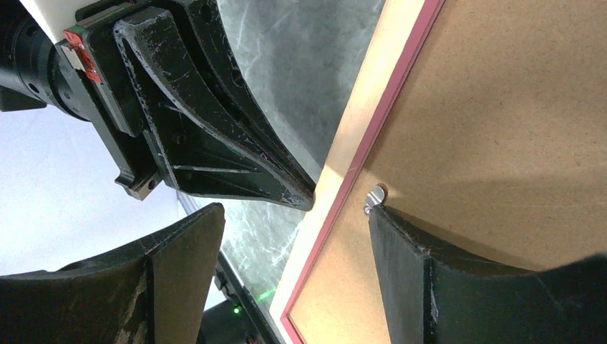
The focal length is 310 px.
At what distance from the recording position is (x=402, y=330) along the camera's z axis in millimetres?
98

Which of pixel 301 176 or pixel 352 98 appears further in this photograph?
pixel 301 176

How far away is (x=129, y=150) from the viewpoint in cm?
15.9

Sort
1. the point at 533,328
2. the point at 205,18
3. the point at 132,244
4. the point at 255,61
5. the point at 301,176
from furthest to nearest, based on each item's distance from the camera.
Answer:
1. the point at 255,61
2. the point at 301,176
3. the point at 205,18
4. the point at 132,244
5. the point at 533,328

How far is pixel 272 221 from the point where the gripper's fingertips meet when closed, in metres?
0.142

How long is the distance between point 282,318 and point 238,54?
0.234 metres

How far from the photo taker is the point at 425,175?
0.411 ft

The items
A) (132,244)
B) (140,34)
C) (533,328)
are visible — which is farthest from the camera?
(140,34)

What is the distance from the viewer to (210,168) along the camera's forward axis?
0.553 feet

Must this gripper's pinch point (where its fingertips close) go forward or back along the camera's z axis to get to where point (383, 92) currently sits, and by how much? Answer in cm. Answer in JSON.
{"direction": "back", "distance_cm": 3.1}

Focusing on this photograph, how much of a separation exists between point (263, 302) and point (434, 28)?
0.350m

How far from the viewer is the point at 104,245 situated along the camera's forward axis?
0.575m

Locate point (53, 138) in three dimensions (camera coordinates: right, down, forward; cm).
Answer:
(-35.4, -4.4, 42.4)

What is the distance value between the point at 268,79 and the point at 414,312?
181mm

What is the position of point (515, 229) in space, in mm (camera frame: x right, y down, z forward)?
(69, 20, 102)

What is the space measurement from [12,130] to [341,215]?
45.7cm

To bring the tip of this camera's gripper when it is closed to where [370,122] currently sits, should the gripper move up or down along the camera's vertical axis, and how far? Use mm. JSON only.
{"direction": "up", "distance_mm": 38}

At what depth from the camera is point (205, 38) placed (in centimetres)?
14.1

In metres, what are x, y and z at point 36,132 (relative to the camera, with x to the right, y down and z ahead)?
(-0.363, -0.051, 0.409)

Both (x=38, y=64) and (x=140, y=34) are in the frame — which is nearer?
(x=140, y=34)

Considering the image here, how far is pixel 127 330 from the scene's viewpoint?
70mm

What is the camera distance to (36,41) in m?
0.151

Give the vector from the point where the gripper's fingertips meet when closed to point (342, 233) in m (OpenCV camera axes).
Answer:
(0.025, 0.018, 0.034)

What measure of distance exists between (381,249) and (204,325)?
1.138 feet

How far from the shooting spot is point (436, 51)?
0.354 feet

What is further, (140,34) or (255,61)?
(255,61)

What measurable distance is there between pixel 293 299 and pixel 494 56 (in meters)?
0.231
